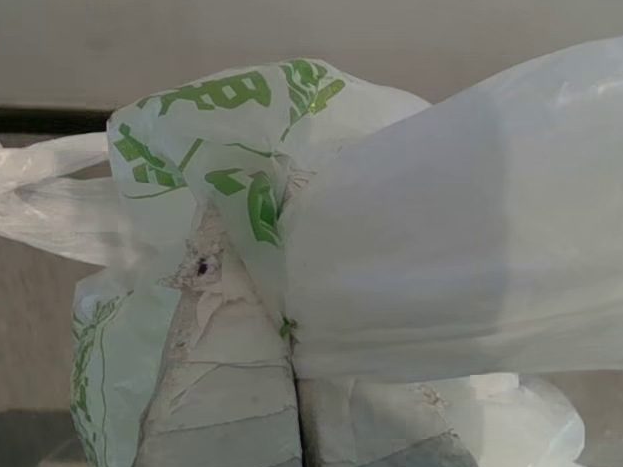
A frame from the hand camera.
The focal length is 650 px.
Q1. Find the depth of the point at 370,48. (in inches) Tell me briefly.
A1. 25.3 inches.

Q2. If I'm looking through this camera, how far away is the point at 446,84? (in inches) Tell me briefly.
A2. I'd estimate 28.0 inches.

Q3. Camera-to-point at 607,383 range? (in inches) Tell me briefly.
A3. Maybe 29.2 inches.

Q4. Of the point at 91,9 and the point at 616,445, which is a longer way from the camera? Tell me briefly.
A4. Probably the point at 616,445.

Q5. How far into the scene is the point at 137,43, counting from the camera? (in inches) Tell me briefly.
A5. The point at 137,43 sits about 24.2 inches away.

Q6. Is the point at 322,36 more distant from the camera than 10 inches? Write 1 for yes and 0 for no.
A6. 1

